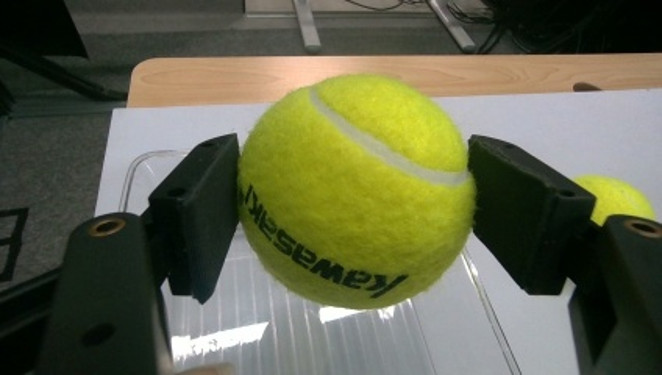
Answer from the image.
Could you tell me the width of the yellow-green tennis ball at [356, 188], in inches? 2.6 in.
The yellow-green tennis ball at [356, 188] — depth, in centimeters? 8.1 cm.
